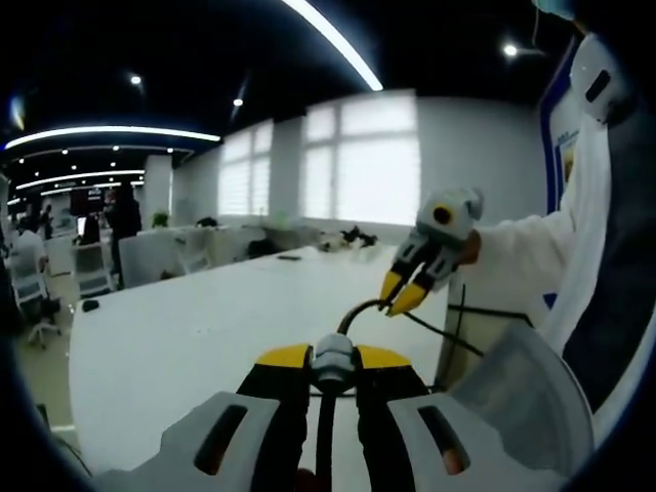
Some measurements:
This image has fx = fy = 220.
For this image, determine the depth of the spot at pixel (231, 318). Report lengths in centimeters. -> 63.2 cm
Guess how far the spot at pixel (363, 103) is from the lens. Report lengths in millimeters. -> 2330 mm
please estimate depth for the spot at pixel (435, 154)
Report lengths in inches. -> 81.2 in
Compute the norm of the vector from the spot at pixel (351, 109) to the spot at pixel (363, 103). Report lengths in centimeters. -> 18.7 cm
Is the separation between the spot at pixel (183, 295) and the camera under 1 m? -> Yes
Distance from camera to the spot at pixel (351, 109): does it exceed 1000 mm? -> Yes
